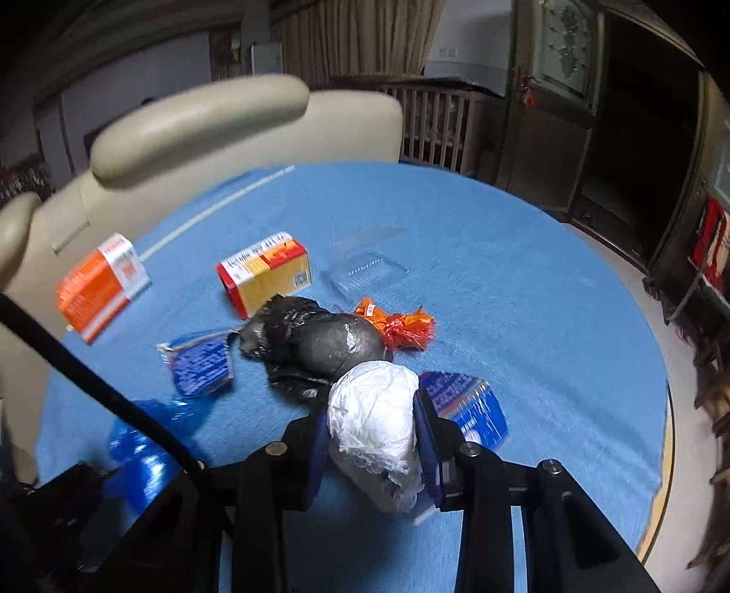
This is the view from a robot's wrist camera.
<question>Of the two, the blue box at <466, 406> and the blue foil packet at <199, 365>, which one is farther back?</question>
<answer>blue foil packet</answer>
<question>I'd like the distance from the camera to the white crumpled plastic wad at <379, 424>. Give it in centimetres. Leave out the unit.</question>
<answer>9.7</answer>
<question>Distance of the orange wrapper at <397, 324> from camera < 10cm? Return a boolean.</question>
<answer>False</answer>
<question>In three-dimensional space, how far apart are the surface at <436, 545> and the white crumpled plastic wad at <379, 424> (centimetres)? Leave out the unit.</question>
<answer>11.0</answer>
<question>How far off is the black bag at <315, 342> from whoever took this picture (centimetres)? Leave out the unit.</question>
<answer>17.0</answer>
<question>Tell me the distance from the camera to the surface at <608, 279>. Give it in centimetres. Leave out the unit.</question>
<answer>31.2</answer>
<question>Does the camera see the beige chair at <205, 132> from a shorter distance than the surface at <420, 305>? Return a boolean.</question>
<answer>False</answer>
